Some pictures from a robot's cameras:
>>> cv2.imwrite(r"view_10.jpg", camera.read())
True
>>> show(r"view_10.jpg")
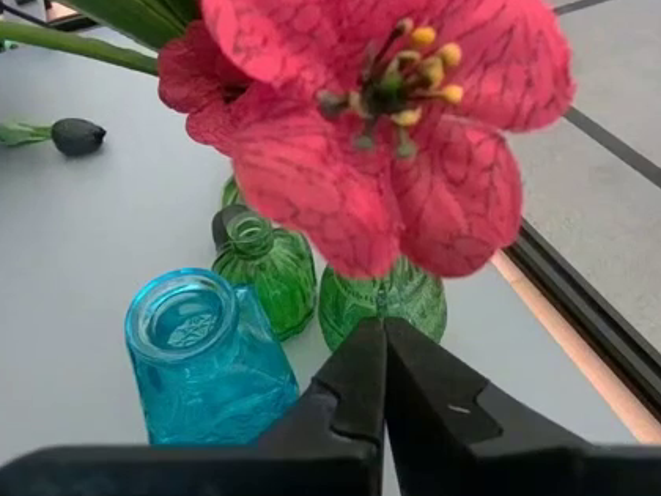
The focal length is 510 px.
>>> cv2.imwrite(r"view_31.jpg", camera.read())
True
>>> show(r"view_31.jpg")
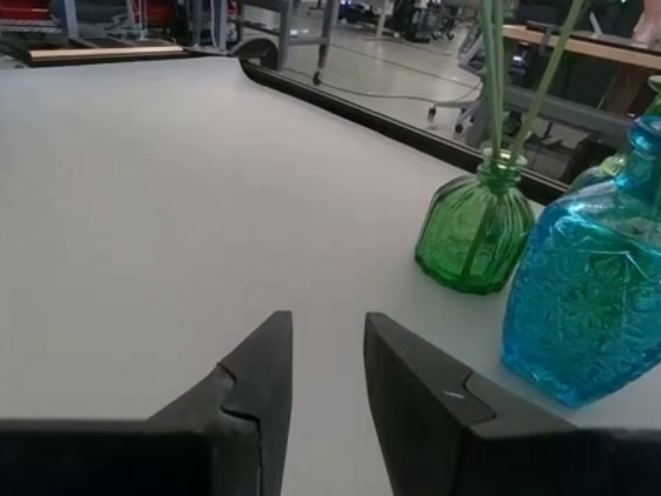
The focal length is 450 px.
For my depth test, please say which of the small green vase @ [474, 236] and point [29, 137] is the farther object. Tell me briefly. I'd go with point [29, 137].
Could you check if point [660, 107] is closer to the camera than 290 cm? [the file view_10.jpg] Yes
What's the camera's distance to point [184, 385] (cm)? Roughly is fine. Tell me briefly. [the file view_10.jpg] Approximately 21 cm.
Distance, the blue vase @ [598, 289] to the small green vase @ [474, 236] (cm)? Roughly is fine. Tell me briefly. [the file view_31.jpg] roughly 9 cm
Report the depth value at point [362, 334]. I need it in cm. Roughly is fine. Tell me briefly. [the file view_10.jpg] The depth is 10 cm.
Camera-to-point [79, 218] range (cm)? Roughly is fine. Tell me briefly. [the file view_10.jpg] 44 cm from the camera.
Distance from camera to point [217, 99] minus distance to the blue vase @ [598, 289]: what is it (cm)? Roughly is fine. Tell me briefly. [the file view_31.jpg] 33 cm.
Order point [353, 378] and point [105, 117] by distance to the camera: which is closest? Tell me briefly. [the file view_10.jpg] Point [353, 378], by the look of it.
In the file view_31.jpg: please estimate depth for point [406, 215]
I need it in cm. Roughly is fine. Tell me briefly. Roughly 36 cm from the viewpoint.
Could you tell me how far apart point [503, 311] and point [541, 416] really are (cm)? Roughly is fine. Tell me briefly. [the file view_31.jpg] I'd say 23 cm.
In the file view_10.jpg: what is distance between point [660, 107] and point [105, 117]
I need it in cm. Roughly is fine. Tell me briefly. The distance is about 217 cm.
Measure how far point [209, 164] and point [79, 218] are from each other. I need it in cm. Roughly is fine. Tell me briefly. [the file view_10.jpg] The distance is about 12 cm.
